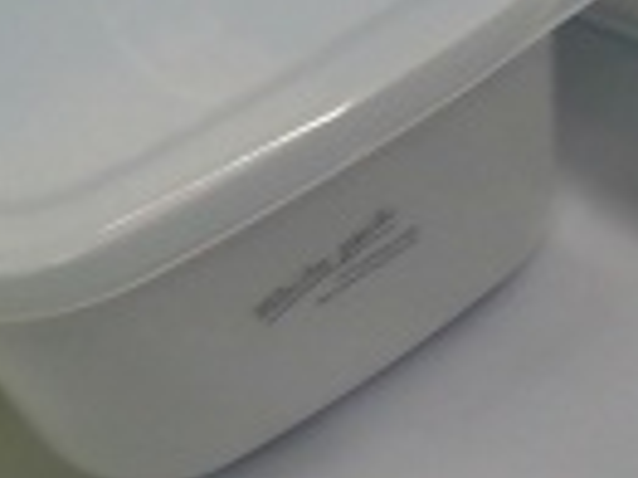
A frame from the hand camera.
<question>Where in the image do you see the white square lidded container, and how far from the camera (in centimetres)? If something is missing from the image, reply 'absent'.</question>
<answer>(x=187, y=95), 15.6 centimeters</answer>
<question>Range to point (x=474, y=17)? In centimetres, please.</question>
<answer>Roughly 15.0 centimeters from the viewpoint.</answer>
<question>What is the depth value of point (x=479, y=387)? In centimetres, please.</question>
<answer>Close to 18.5 centimeters.</answer>
